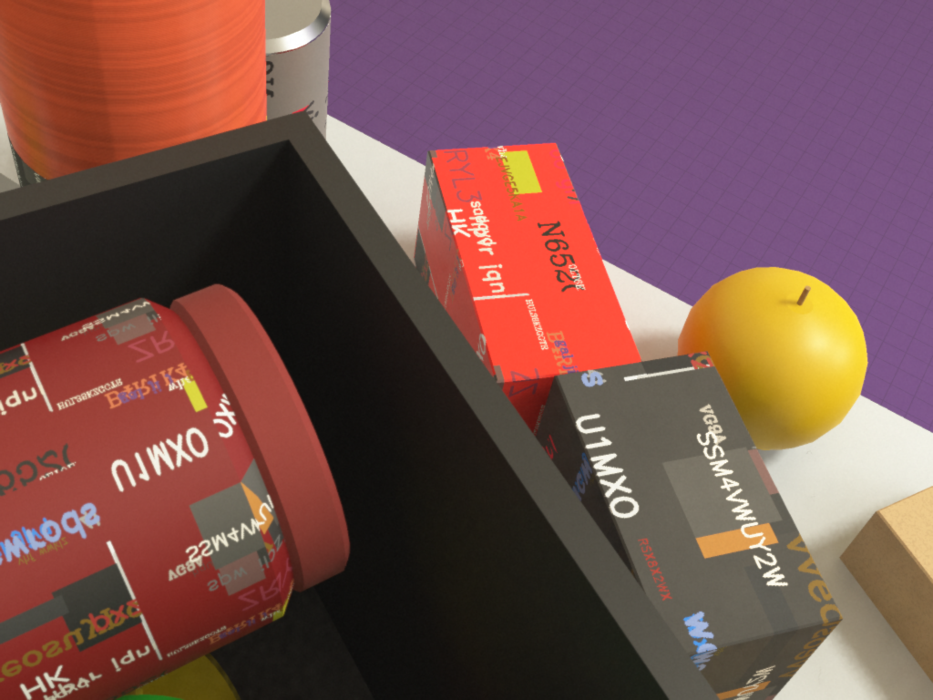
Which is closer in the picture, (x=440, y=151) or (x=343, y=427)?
(x=343, y=427)

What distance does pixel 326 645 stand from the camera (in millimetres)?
451

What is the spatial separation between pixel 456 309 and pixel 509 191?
2.36 inches

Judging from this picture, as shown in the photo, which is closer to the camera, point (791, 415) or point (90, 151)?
point (90, 151)

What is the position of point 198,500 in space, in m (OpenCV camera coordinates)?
(-0.057, 0.032, 0.244)

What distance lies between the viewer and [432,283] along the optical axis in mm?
550

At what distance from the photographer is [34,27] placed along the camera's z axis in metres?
0.33

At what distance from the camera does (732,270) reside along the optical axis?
5.436ft

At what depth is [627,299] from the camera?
589mm

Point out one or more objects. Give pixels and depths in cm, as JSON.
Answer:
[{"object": "box", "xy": [518, 269], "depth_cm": 49.1}]

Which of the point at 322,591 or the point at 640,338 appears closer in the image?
the point at 322,591

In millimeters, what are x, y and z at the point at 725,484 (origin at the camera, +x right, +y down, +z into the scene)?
(97, 50, 431)

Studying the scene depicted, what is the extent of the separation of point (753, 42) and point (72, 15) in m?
1.85

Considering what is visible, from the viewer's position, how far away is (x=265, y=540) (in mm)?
253

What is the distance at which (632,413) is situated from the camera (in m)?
0.45

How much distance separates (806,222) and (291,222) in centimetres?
152.3

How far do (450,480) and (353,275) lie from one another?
0.194ft

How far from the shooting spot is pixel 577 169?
1.75 meters
